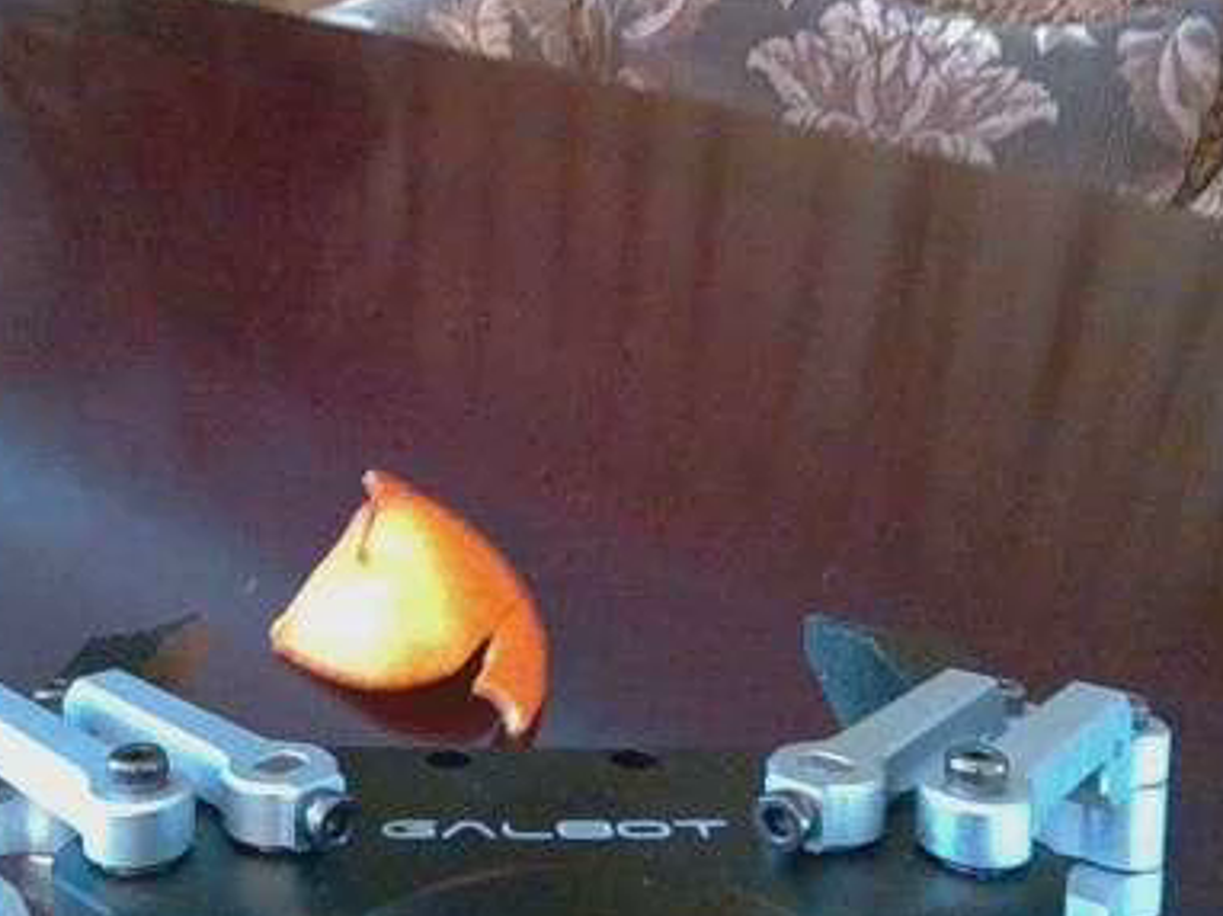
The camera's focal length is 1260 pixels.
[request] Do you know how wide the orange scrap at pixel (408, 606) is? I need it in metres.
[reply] roughly 0.050 m
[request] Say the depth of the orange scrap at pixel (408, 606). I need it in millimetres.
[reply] roughly 234 mm
